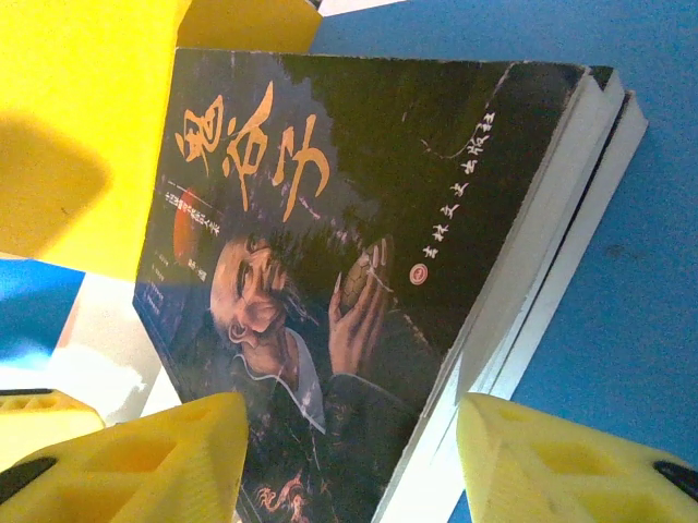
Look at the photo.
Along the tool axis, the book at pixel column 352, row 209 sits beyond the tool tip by 0.037 meters.
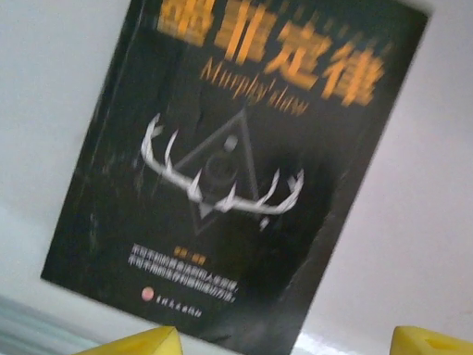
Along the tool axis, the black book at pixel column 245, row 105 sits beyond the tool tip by 0.127 meters.
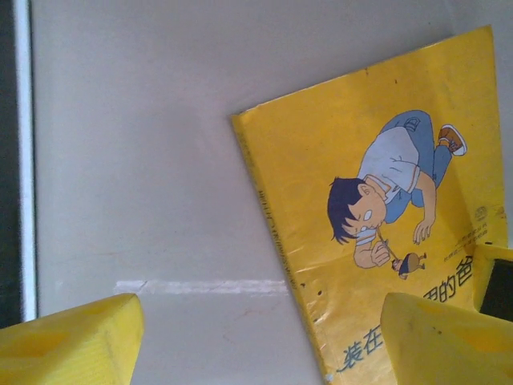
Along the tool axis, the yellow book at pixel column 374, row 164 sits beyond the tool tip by 0.091 meters.
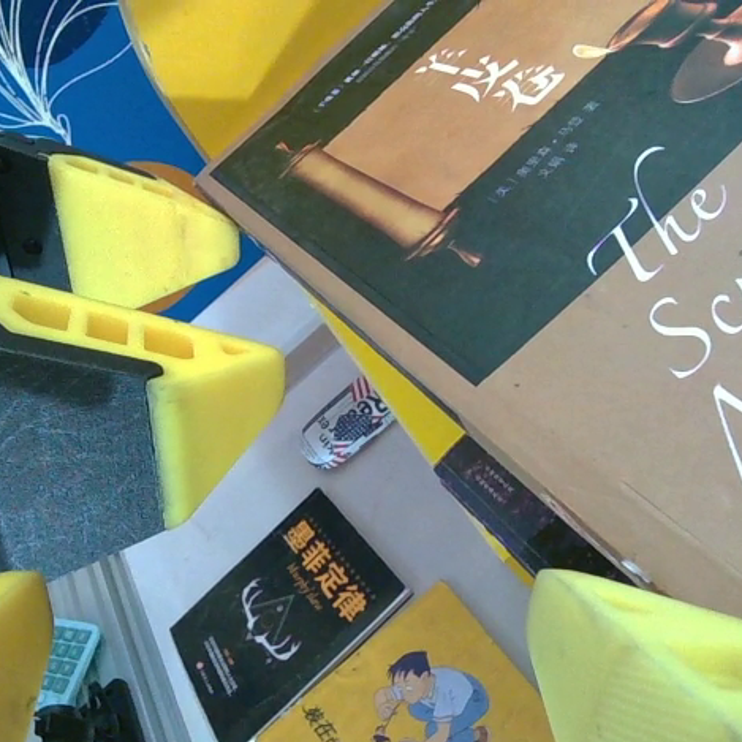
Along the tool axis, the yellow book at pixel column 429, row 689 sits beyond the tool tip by 0.249 meters.
